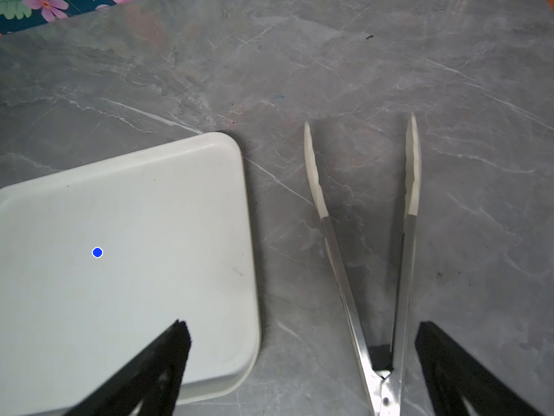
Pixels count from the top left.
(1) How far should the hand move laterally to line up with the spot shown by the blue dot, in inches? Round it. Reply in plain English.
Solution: The off-center distance of the spot shown by the blue dot from the gripper centerline is 8 inches left.
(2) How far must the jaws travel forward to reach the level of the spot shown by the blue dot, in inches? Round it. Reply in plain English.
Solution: Along where the gripper points, the separation between its tips and the spot shown by the blue dot is 5 inches.
